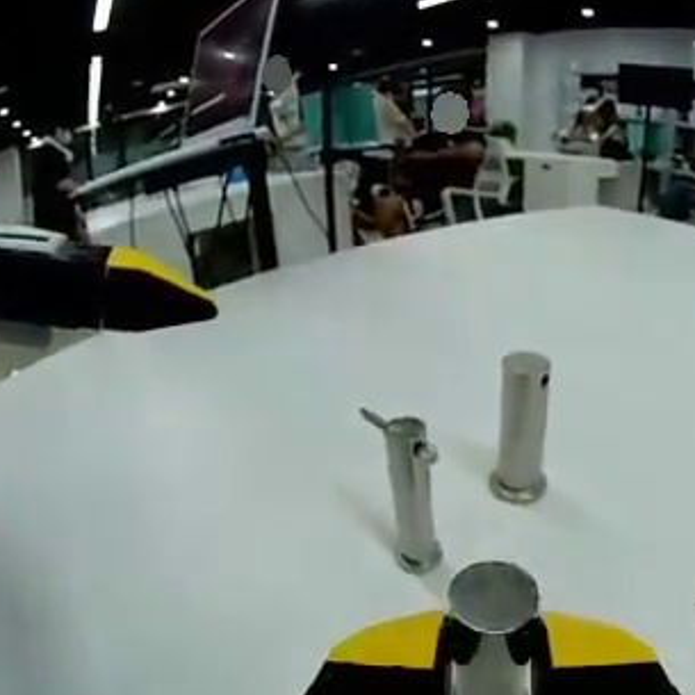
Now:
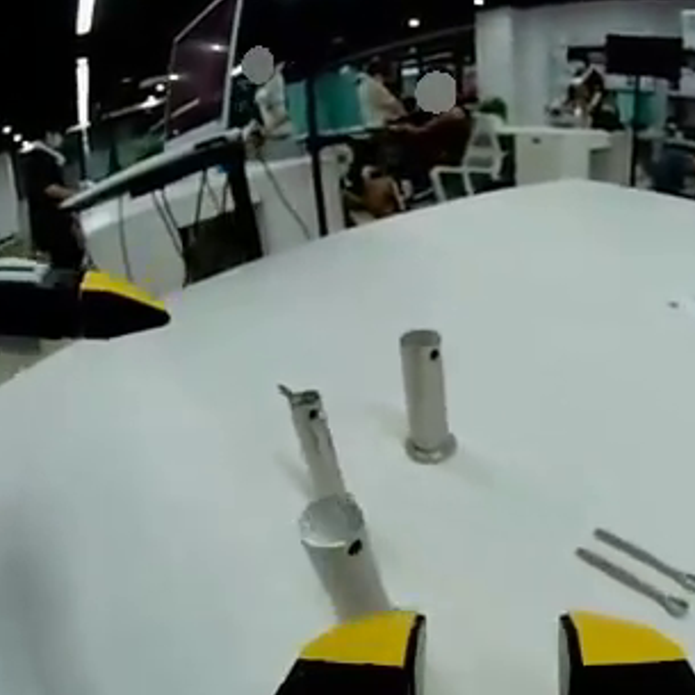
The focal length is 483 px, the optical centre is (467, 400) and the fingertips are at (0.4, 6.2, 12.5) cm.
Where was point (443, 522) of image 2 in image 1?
[545, 573]
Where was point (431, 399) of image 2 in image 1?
[531, 432]
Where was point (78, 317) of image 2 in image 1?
[99, 302]
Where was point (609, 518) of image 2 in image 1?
out of view
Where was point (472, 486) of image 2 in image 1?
[564, 528]
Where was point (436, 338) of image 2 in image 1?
[544, 362]
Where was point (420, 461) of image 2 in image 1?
[507, 501]
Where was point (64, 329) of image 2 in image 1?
[81, 316]
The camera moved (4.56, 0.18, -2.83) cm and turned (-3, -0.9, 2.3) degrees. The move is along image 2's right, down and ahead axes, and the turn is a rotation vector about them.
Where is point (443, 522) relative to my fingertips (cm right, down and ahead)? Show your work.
Same point in image 1: (545, 573)
Lens distortion: small
With the camera's turn undone = (545, 573) rotated by (3, 0.9, -2.3) degrees = (558, 542)
Parallax in x = 558 - 443 = 115 px
Pixels from centre = 558 - 467 = 91 px
Depth = (focal length · move right - pixels from centre · move ahead) / parallax = (483 · 4.56 - 91 · (-2.83)) / 115 = (2202.48 - (-257.53)) / 115 = 2460.01 / 115 = 21.4 cm
Right of the camera ≈ -1.1 cm
Down from the camera ≈ 5.6 cm
From the fingertips = (right, down, depth) - fingertips = (-1.1, 5.6, 21.4) - (0.4, 6.2, 12.5) = (-1.5, -0.6, 8.9) cm
Would closing now pinch that exact spot? no
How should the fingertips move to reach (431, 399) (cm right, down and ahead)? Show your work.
Same point in image 1: (531, 432)
Lens distortion: small
With the camera's turn undone = (531, 432) rotated by (3, 0.9, -2.3) degrees = (539, 404)
Parallax in x = 539 - 431 = 108 px
Pixels from centre = 539 - 467 = 72 px
Depth = (focal length · move right - pixels from centre · move ahead) / parallax = (483 · 4.56 - 72 · (-2.83)) / 108 = (2202.48 - (-203.76)) / 108 = 2406.24 / 108 = 22.3 cm
Right of the camera = (x - centre x) · depth / focal length = (431 - 467) · 22.3 / 483 = -1.7 cm
Down from the camera = (y - centre y) · depth / focal length = (399 - 400) · 22.3 / 483 = 0.0 cm
From the fingertips = (right, down, depth) - fingertips = (-1.7, 0.0, 22.3) - (0.4, 6.2, 12.5) = (-2.1, -6.2, 9.8) cm
Would closing now pinch that exact spot? no
